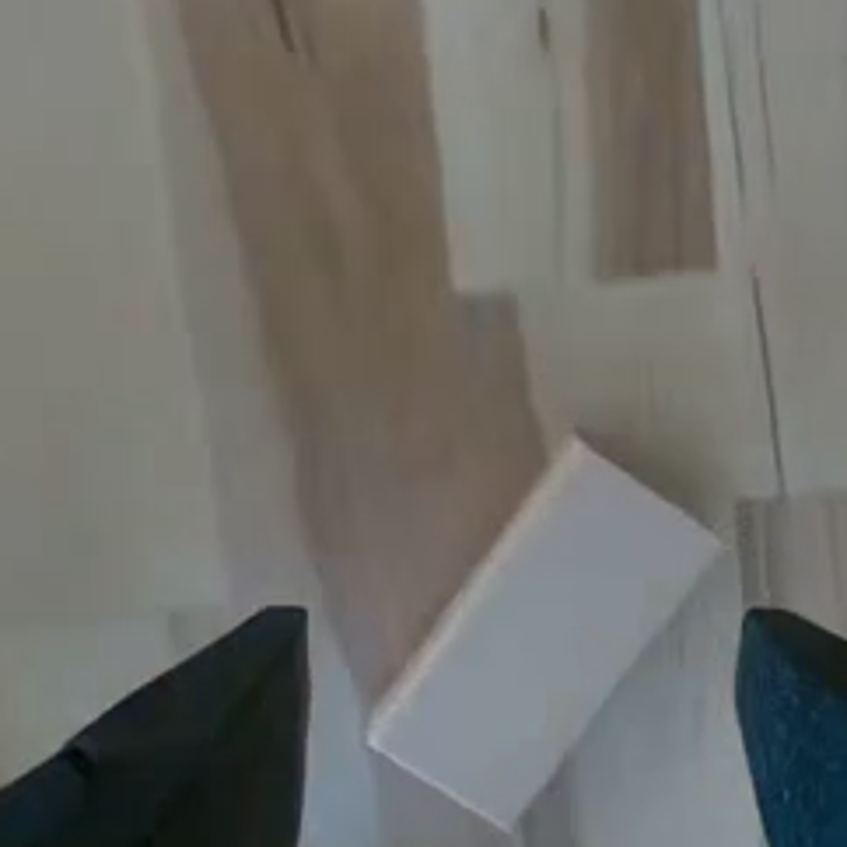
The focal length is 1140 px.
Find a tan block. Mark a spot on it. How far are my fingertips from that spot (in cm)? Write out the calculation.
Where the fingertips would meet: pixel (545, 667), depth ≈ 11.0 cm
Tan block: pixel (544, 631), depth ≈ 18.5 cm
Forward = object depth − fingertip depth = 18.5 − 11.0 = 7.5 cm
Right of the fingertips ≈ 0.7 cm
Down from the fingertips ≈ 0.7 cm
Straight-line distance = √(forward² + right² + down²) = √(7.5² + 0.7² + 0.7²) = 7.6 cm
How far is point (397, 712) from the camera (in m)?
0.19
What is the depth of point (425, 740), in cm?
18.8
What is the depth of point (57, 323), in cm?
19.0
